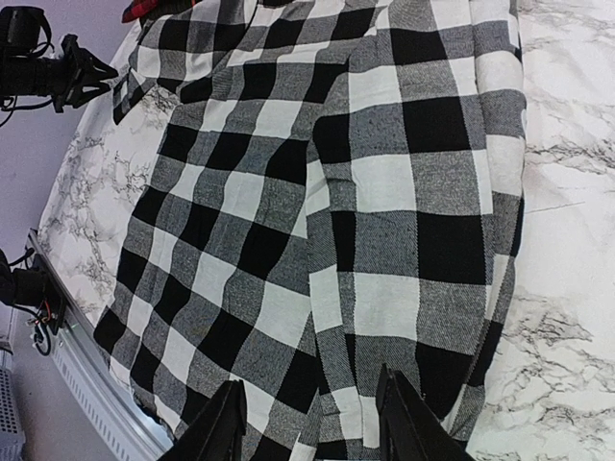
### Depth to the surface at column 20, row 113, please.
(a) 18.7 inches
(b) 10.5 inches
a

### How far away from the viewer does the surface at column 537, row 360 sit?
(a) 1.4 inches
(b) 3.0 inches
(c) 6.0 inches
c

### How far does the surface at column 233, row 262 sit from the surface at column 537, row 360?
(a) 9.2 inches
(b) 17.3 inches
a

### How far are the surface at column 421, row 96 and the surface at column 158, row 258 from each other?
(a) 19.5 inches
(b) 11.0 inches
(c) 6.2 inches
b

